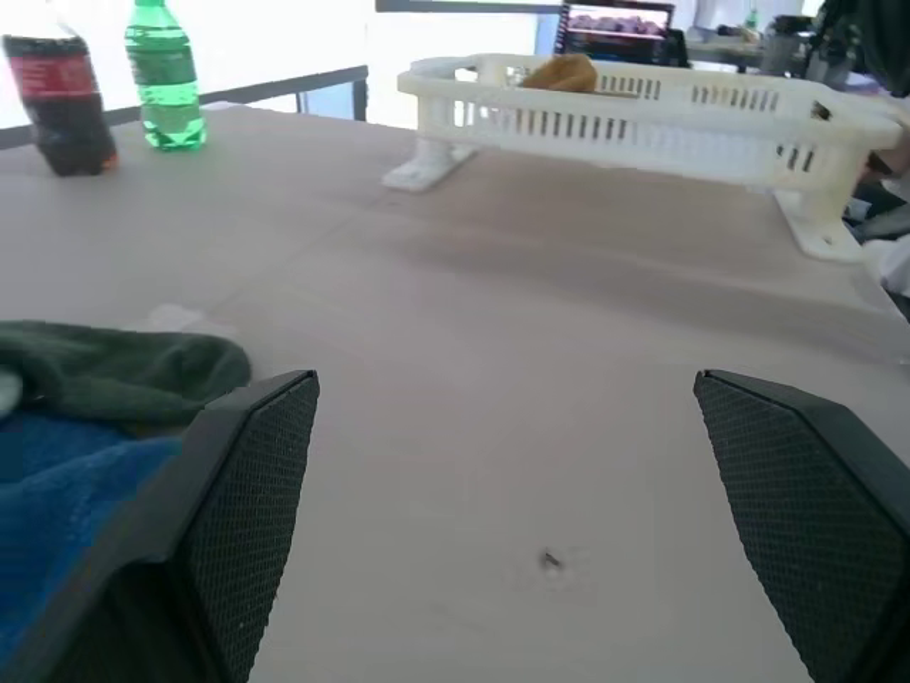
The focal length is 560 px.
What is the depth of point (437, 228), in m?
0.435
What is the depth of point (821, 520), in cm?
6.8
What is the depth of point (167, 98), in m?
0.566
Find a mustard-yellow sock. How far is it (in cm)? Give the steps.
Location: (566, 70)
Opposite edges: (533, 70), (595, 74)
Size in pixels = sqrt((595 - 533)^2 + (74 - 70)^2) = 62 px
Actual size ≈ 5.8 cm
Distance = focal length * actual size / size in pixels = 560 * 5.8 / 62 = 52.4 cm
